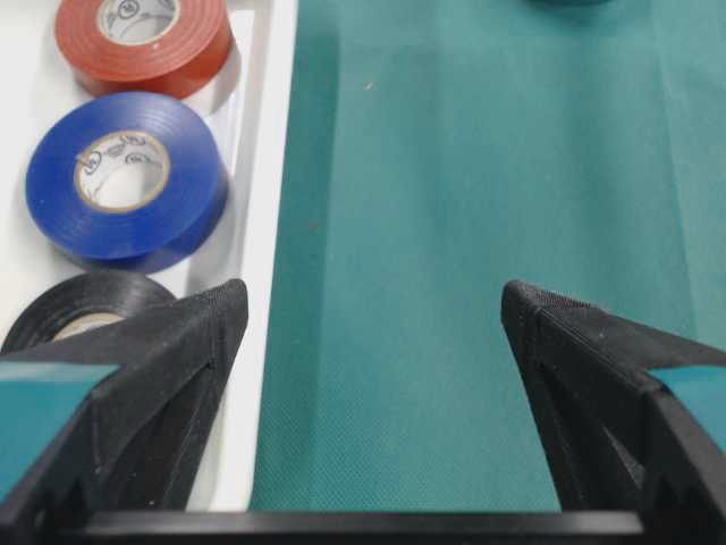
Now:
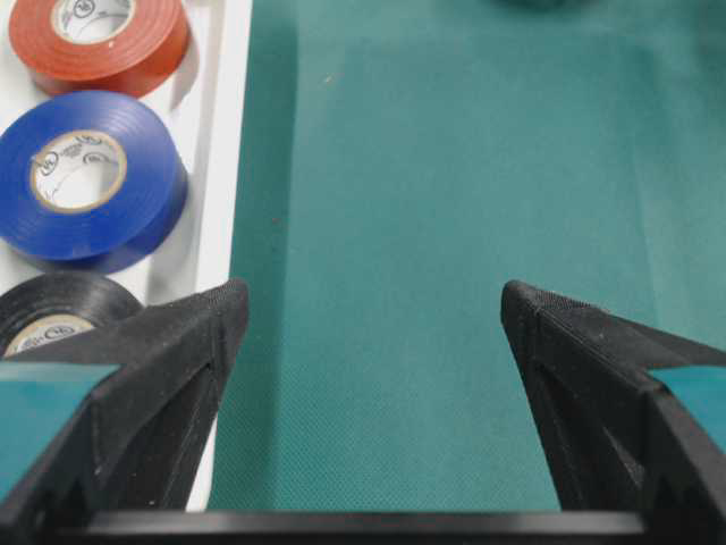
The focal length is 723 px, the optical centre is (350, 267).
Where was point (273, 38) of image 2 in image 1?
[315, 43]
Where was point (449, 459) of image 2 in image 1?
[485, 469]
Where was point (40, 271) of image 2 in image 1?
[82, 270]
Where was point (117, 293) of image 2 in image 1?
[158, 293]
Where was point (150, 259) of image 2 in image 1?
[190, 260]
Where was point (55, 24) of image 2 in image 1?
[100, 24]
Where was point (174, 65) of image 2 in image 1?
[217, 67]
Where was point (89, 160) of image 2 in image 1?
[131, 160]
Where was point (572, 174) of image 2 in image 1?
[613, 186]
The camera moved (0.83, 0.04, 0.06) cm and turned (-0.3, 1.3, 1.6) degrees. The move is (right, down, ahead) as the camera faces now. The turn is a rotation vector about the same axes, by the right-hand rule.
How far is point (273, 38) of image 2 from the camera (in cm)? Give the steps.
In image 1: (315, 43)
Lens distortion: small
Corrected for the turn = (315, 43) rotated by (0.3, -1.3, -1.6) degrees = (292, 40)
Shift in x = 292 − 273 = 19 px
Pixels from centre = 292 − 350 = -58 px
Depth = (focal length × move right − pixels from centre × move ahead) ÷ shift = (723 × 0.83 − (-58) × 0.06) ÷ 19 = (600.09 − (-3.48)) ÷ 19 = 603.57 ÷ 19 = 31.8 cm
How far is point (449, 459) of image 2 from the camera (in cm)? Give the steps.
In image 1: (485, 469)
Lens distortion: small
Corrected for the turn = (485, 469) rotated by (0.3, -1.3, -1.6) degrees = (473, 461)
Shift in x = 473 − 449 = 24 px
Pixels from centre = 473 − 350 = 123 px
Depth = (focal length × move right − pixels from centre × move ahead) ÷ shift = (723 × 0.83 − 123 × 0.06) ÷ 24 = (600.09 − 7.38) ÷ 24 = 592.71 ÷ 24 = 24.7 cm
